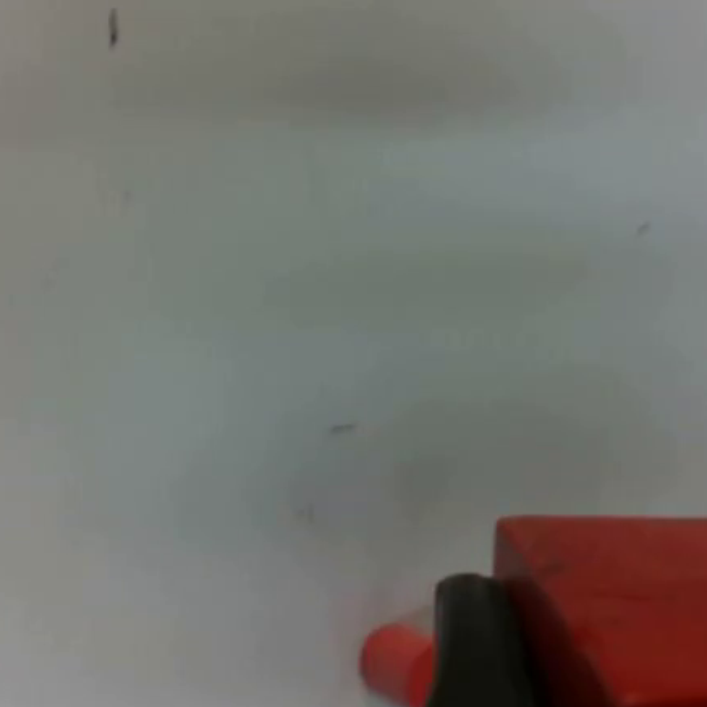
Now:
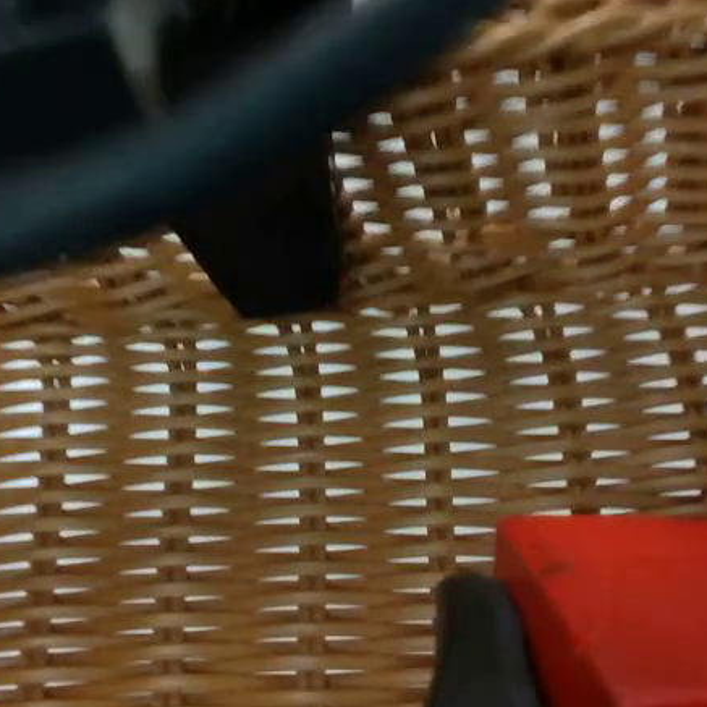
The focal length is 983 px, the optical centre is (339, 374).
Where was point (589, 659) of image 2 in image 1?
on the gripper
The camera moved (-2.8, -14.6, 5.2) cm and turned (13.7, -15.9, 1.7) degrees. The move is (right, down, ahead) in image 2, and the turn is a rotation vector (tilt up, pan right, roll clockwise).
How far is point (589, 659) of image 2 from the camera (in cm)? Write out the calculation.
Match in image 1: it moves with the camera, so can't triangulate
Depth ≈ 8.7 cm
